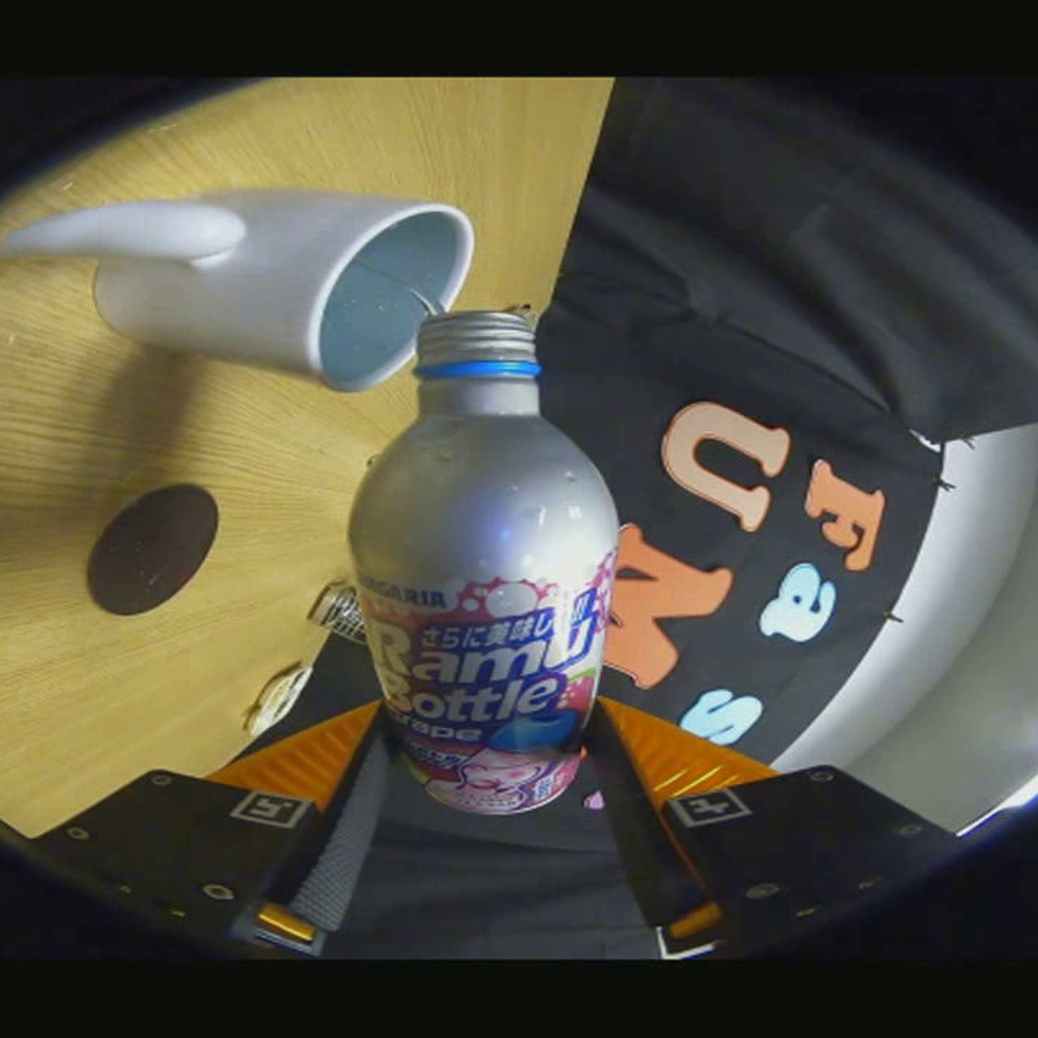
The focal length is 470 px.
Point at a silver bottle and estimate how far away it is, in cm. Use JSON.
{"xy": [485, 562], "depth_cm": 8.5}
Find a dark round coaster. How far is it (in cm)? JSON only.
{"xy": [153, 548], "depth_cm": 20.4}
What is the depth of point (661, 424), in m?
0.733
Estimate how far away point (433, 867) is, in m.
0.703
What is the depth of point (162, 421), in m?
0.167
